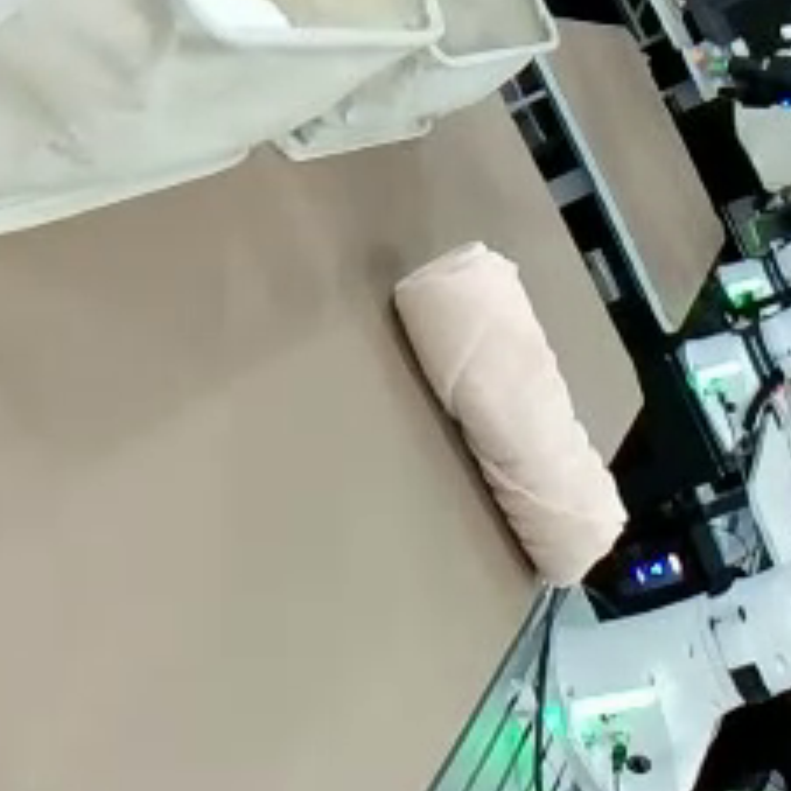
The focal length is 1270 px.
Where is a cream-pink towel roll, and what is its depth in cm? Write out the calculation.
Pixel: (505, 400)
Endpoints: (438, 255), (585, 577)
Span in the image = √((585 − 438)² + (577 − 255)²) = 354 px
Physical span ≈ 22.0 cm
Distance = focal length × physical span ÷ span in the image = 1270 × 22.0 ÷ 354 = 78.9 cm
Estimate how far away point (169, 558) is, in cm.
48.9
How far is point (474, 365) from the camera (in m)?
0.754
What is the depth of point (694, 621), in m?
1.119
